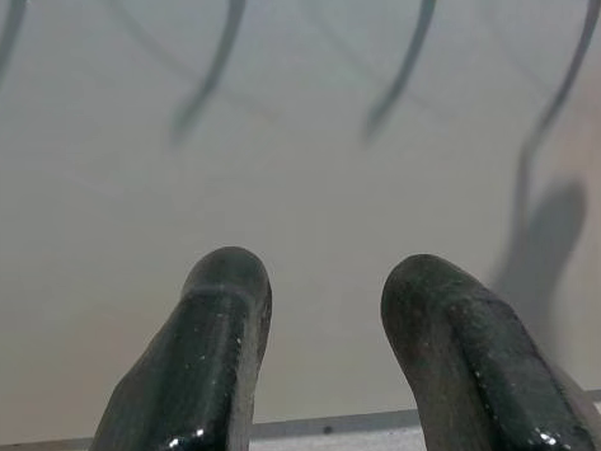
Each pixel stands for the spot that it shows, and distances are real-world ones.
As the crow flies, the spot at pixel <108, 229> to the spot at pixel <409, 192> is 0.11 m.
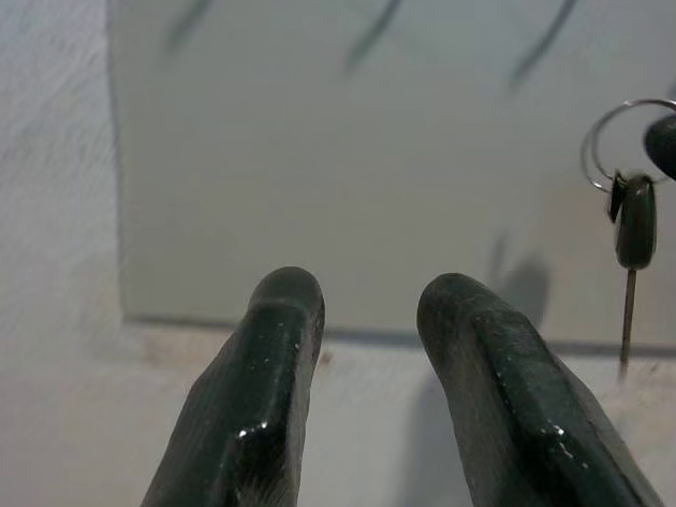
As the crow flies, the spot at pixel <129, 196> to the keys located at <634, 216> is 0.19 m.
